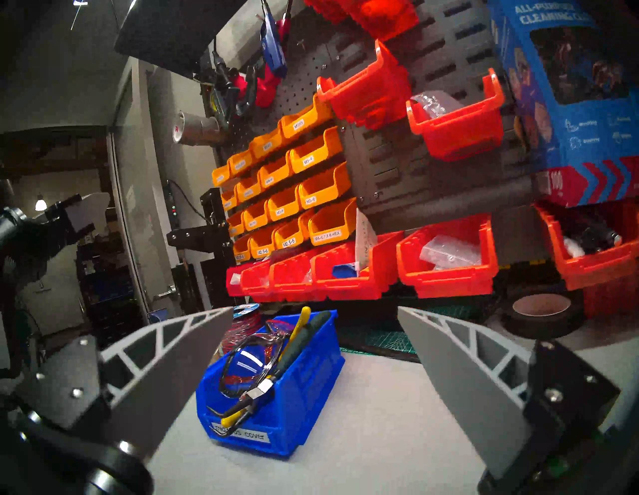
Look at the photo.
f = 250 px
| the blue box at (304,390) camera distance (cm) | 23.4 |
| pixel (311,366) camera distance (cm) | 25.2 |
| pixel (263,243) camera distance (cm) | 62.7 |
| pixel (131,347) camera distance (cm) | 6.4 |
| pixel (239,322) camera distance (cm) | 41.1 |
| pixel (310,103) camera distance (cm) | 52.9 |
